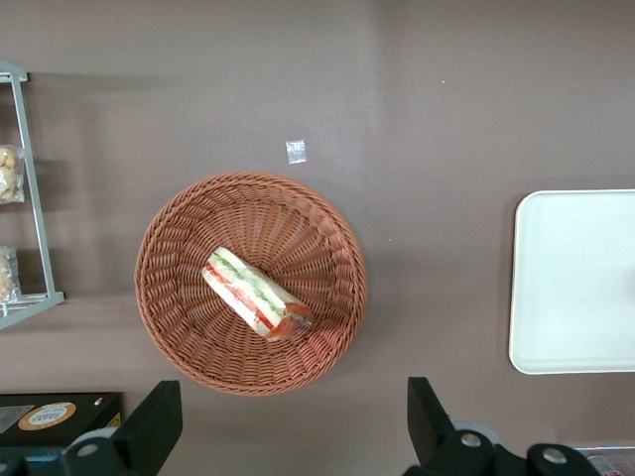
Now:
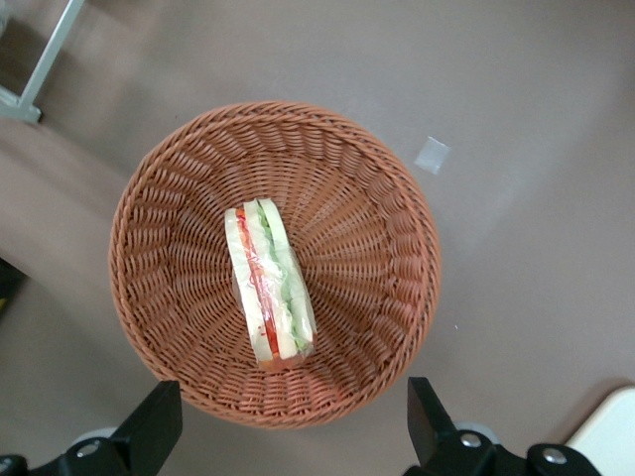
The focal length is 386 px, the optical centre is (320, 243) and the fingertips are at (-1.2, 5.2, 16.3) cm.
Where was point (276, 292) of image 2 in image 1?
[251, 295]
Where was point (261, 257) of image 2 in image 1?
[234, 282]
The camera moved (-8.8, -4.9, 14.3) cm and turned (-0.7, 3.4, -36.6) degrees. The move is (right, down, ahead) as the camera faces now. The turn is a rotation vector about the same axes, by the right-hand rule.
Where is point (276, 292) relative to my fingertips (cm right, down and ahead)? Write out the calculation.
Match in image 1: (251, 295)
Lens distortion: small
Corrected for the turn = (251, 295) rotated by (0.7, -3.4, 36.6) degrees = (212, 232)
Disparity in x = 212 - 276 = -64 px
Pixels from centre = 212 - 320 = -108 px
Depth = (focal length · move right - pixels from centre · move ahead) / disparity = (386 · (-8.8) - (-108) · 14.3) / (-64) = (-3396.8 - (-1544.4)) / (-64) = -1852.4 / (-64) = 28.9 cm
Right of the camera = (x - centre x) · depth / focal length = (276 - 320) · 28.9 / 386 = -3.3 cm
Down from the camera = (y - centre y) · depth / focal length = (292 - 243) · 28.9 / 386 = 3.7 cm
Offset = (right, down, depth) - fingertips = (-3.3, 3.7, 28.9) - (-1.2, 5.2, 16.3) = (-2.1, -1.5, 12.6) cm
Between the fingers? no
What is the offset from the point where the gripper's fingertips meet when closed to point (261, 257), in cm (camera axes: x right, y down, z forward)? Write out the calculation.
Match in image 1: (234, 282)
Lens distortion: small
Corrected for the turn = (234, 282) rotated by (0.7, -3.4, 36.6) degrees = (206, 211)
Disparity in x = 206 - 261 = -55 px
Pixels from centre = 206 - 320 = -114 px
Depth = (focal length · move right - pixels from centre · move ahead) / disparity = (386 · (-8.8) - (-114) · 14.3) / (-55) = (-3396.8 - (-1630.2)) / (-55) = -1766.6 / (-55) = 32.1 cm
Right of the camera = (x - centre x) · depth / focal length = (261 - 320) · 32.1 / 386 = -4.9 cm
Down from the camera = (y - centre y) · depth / focal length = (257 - 243) · 32.1 / 386 = 1.2 cm
Offset = (right, down, depth) - fingertips = (-4.9, 1.2, 32.1) - (-1.2, 5.2, 16.3) = (-3.7, -4.0, 15.8) cm
Between the fingers? no
